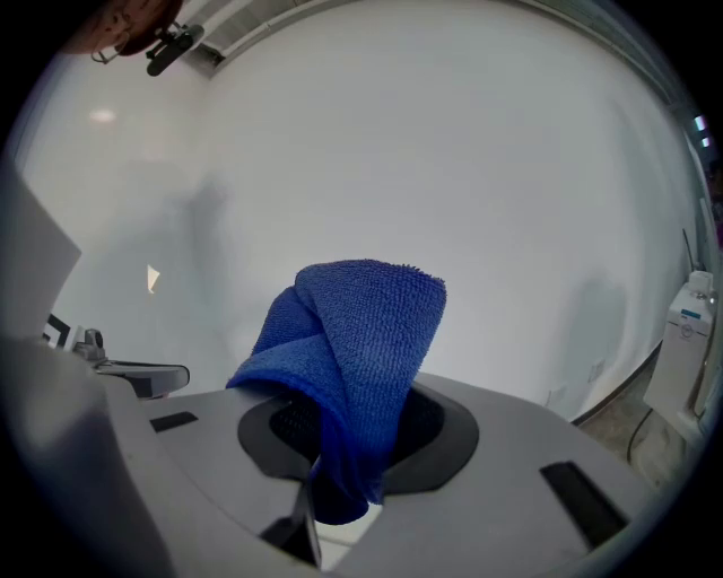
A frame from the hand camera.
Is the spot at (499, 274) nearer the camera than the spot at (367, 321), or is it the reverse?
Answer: The spot at (367, 321) is the nearer one.
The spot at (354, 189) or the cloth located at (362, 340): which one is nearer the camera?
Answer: I'd say the cloth located at (362, 340).
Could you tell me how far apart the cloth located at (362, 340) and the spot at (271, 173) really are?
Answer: 22.7 inches
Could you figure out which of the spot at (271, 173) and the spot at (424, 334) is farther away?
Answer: The spot at (271, 173) sits farther back.
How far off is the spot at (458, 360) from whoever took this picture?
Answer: Maybe 16.0 inches.
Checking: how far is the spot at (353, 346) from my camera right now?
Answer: I'd say 3.0 inches.
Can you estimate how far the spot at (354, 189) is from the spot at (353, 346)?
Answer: Just about 16.4 inches.
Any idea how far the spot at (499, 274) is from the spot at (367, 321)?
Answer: Around 17.2 inches.
